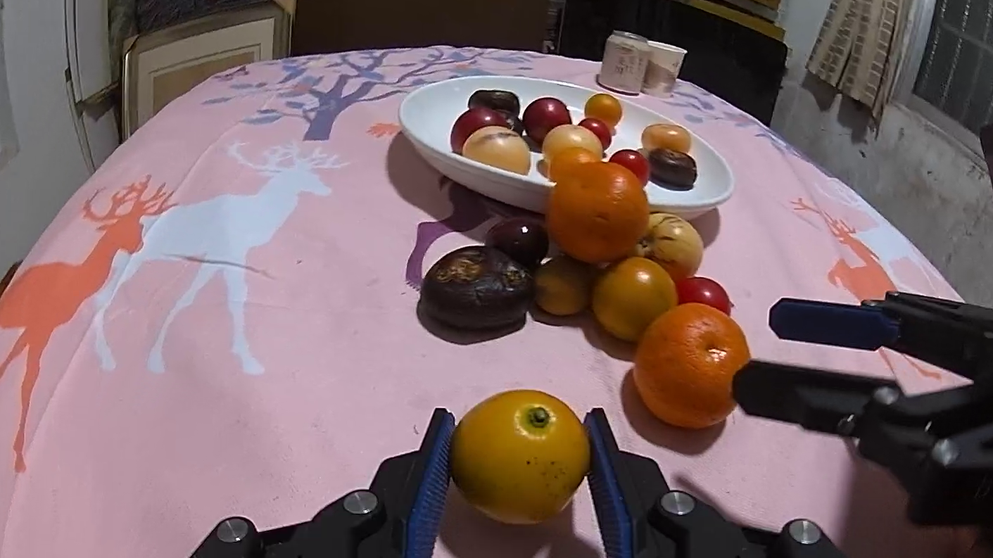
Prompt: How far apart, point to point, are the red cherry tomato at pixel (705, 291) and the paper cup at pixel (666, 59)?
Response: 0.524 metres

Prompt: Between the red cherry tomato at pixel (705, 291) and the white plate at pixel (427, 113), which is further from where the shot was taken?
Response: the white plate

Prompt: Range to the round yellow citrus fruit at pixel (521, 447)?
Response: 0.096 metres

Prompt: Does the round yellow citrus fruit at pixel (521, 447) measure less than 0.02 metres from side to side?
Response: no

